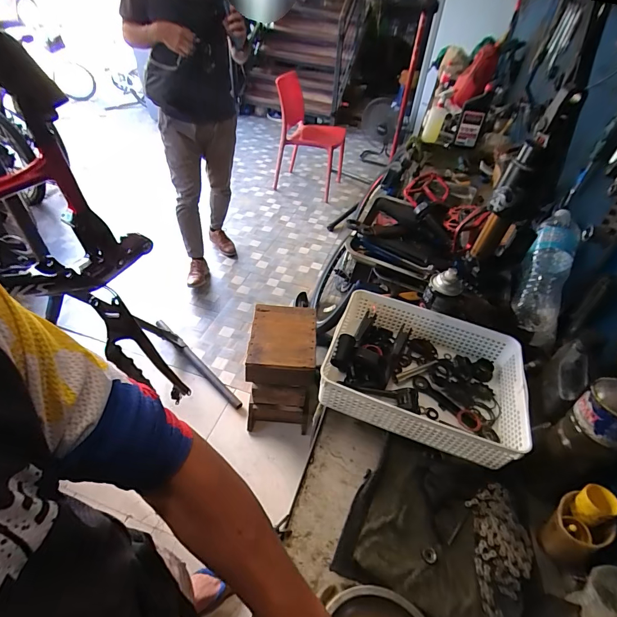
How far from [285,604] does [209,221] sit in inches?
87.00

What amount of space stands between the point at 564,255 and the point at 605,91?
0.330 metres

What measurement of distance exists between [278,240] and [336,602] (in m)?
2.240

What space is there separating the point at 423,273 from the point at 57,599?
2.529ft

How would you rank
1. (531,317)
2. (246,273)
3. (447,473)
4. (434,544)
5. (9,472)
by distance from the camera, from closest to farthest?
(9,472) → (434,544) → (447,473) → (531,317) → (246,273)

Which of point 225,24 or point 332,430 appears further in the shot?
point 225,24

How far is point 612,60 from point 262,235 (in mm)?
2082

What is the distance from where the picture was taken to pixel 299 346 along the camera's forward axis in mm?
1349

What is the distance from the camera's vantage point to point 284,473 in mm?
1408

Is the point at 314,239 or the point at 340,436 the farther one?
the point at 314,239

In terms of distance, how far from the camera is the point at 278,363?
1.275 metres

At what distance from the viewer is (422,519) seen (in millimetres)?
529

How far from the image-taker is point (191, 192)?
1.904m

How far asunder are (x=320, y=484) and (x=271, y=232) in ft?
7.065

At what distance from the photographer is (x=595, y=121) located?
77.4 cm

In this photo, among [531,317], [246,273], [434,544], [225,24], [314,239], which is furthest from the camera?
[314,239]

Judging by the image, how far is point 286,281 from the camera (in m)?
2.217

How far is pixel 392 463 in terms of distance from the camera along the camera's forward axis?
57.7 cm

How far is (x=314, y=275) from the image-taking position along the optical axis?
2.295 m

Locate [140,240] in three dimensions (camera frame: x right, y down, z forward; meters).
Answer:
(-0.511, -0.206, 1.096)

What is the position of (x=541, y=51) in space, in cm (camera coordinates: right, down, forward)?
(97.0, -107.0, 149.8)

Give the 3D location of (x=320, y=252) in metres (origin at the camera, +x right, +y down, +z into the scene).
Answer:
(0.080, -0.392, 2.499)
